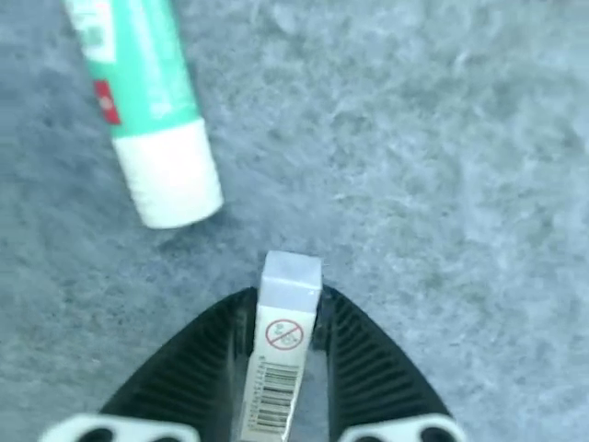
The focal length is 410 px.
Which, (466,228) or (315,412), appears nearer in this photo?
(466,228)

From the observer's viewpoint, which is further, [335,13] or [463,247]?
[463,247]

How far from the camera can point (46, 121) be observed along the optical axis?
102mm

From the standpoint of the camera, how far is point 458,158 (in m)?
0.106

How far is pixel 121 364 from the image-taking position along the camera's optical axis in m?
0.134

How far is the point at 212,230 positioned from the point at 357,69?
5.6 centimetres

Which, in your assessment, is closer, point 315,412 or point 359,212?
point 359,212

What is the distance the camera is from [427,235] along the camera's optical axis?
0.115 m

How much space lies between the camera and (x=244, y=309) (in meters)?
0.110

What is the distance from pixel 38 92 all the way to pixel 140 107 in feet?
0.118

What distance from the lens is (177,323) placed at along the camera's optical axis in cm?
12.7

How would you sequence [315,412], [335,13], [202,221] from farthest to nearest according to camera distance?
[315,412] → [202,221] → [335,13]

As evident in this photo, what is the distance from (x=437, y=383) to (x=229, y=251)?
0.271 ft

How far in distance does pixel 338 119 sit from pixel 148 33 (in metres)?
0.045

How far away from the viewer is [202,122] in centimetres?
9.3

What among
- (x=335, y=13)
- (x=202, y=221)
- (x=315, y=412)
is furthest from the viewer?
(x=315, y=412)

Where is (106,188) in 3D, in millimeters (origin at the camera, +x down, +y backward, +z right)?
(-9, -109, -52)

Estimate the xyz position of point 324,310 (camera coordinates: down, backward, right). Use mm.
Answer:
(24, -111, 5)

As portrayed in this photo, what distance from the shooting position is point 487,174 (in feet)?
0.352

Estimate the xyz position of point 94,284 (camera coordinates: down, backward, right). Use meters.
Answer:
(0.018, -0.121, -0.061)

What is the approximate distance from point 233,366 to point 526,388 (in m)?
0.103

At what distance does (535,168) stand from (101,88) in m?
0.103

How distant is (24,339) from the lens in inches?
5.10
